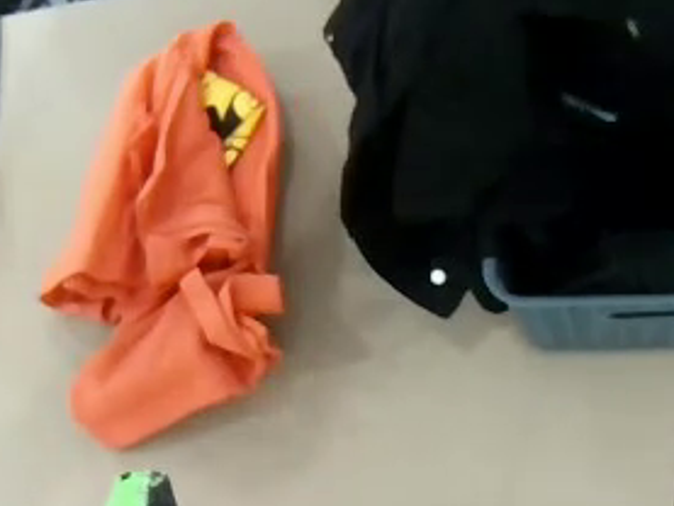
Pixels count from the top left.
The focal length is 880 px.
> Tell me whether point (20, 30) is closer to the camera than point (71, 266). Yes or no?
no
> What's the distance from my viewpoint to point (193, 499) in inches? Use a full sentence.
Point (193, 499) sits 24.8in from the camera.
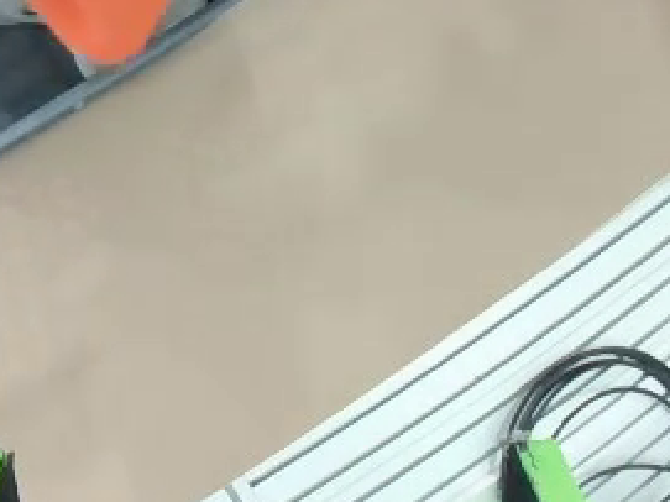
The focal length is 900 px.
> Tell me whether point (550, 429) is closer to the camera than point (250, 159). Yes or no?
no
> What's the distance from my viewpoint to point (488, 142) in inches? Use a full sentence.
Point (488, 142) sits 21.3in from the camera.
